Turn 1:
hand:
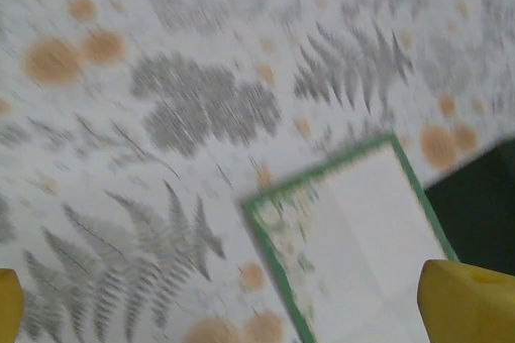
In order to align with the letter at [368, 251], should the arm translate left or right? right
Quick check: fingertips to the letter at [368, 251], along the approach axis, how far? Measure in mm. 188
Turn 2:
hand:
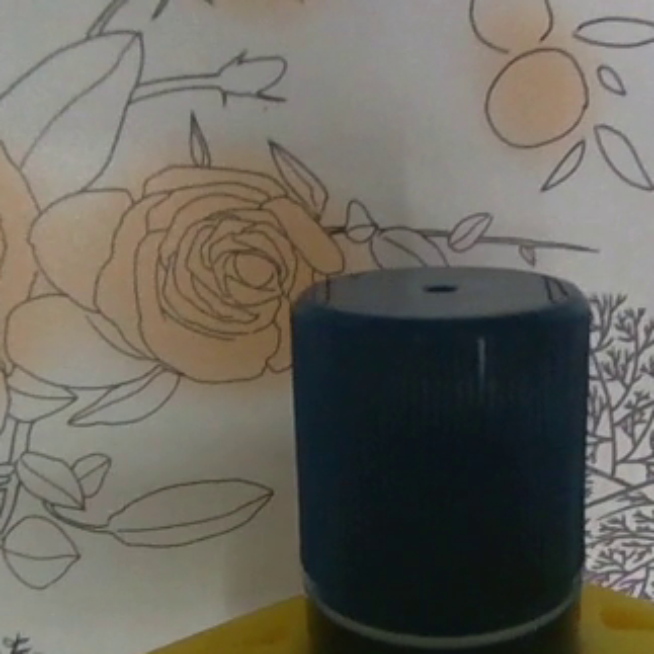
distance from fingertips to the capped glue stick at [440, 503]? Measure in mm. 42
